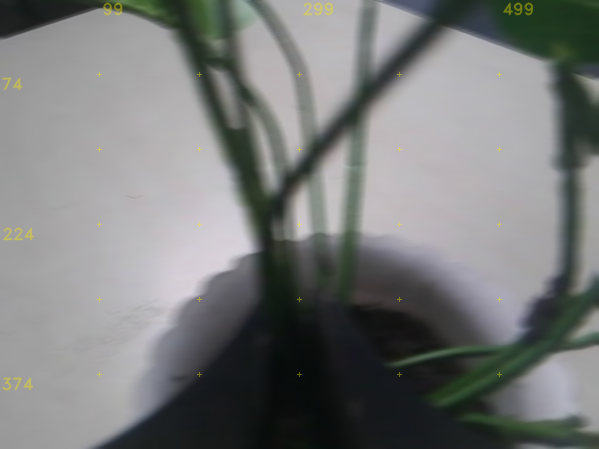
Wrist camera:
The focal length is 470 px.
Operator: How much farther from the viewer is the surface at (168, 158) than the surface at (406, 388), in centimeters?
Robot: 24.1
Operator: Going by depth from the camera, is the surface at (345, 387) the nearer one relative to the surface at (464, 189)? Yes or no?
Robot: yes
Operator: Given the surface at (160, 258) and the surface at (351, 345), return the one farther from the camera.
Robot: surface at (160, 258)
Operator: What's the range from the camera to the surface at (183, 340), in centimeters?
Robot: 14.4
